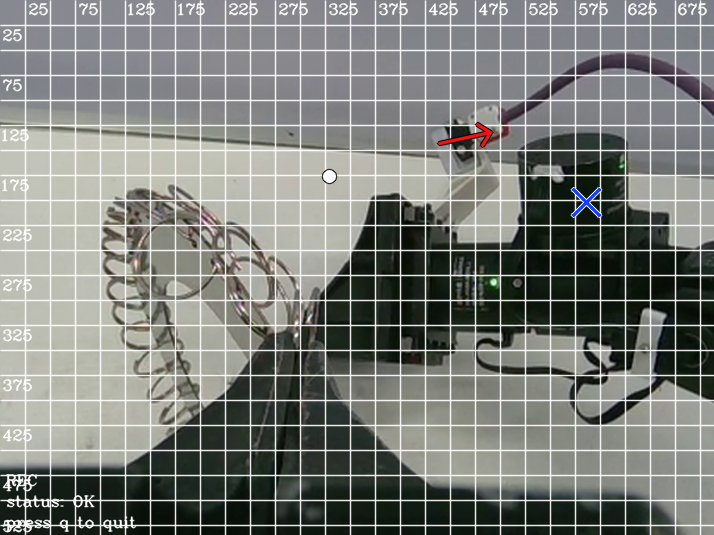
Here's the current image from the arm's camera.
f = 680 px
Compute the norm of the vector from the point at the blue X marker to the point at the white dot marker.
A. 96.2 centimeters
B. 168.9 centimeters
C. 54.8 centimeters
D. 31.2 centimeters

D

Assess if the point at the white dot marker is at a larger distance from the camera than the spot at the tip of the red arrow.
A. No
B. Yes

B

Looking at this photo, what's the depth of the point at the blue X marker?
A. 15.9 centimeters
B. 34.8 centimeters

B

